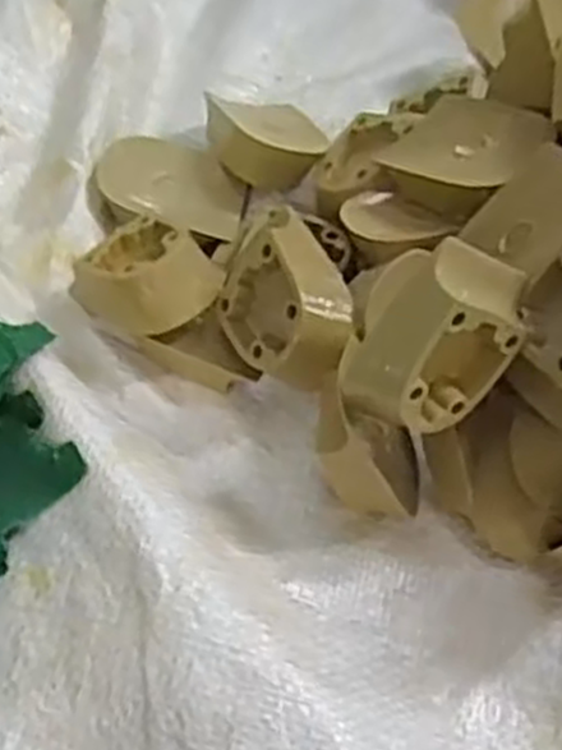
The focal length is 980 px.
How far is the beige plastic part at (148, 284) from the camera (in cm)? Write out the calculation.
Opposite edges: (96, 318), (189, 232)
Actual span ≈ 4.5 cm
Span in pixels = √((189 − 96)² + (318 − 232)²) = 127 px
Depth = focal length × actual span / span in pixels = 980 × 4.5 / 127 = 34.7 cm
